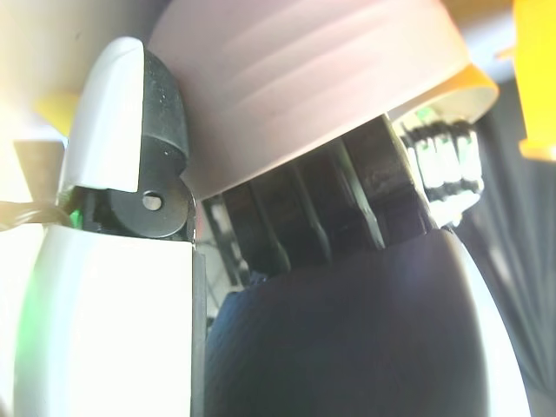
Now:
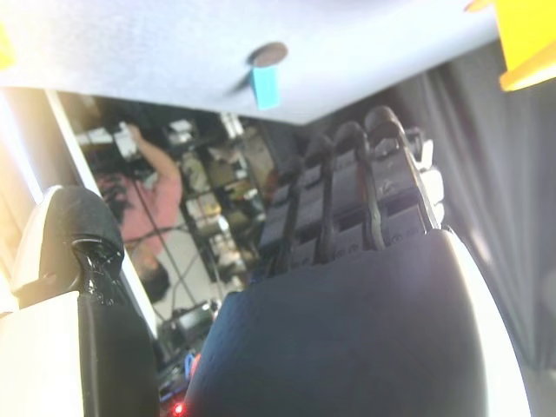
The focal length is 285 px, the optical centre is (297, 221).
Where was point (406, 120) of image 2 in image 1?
hidden
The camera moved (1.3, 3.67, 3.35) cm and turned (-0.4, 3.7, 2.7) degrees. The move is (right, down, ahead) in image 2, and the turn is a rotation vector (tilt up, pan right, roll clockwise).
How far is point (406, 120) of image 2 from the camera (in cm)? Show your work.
In image 1: hidden, so can't triangulate
Estimated depth ≈ 78.3 cm
